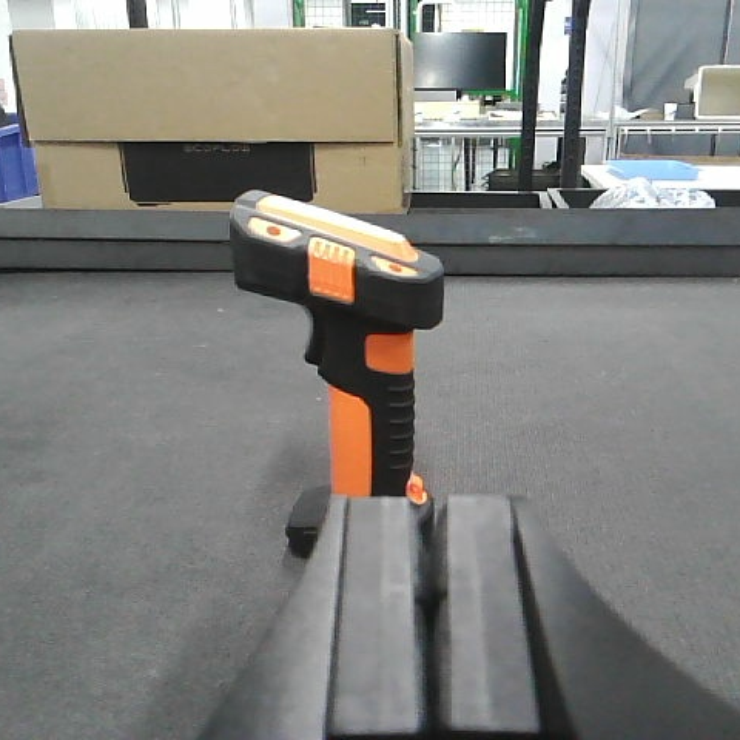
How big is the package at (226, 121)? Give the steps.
Actual size ≈ 47.9 cm
Edge pixels: (23, 121), (412, 121)
Apparent size = 412 - 23 = 389 px
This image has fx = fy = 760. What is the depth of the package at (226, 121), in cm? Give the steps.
Distance = focal length · actual size / apparent size = 760 · 47.9 / 389 = 93.6 cm
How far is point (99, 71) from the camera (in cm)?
92.1
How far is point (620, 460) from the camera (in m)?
0.514
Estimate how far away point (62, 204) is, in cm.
99.5
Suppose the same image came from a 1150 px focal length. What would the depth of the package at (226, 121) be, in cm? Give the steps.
Distance = focal length · actual size / apparent size = 1150 · 47.9 / 389 = 141.6 cm
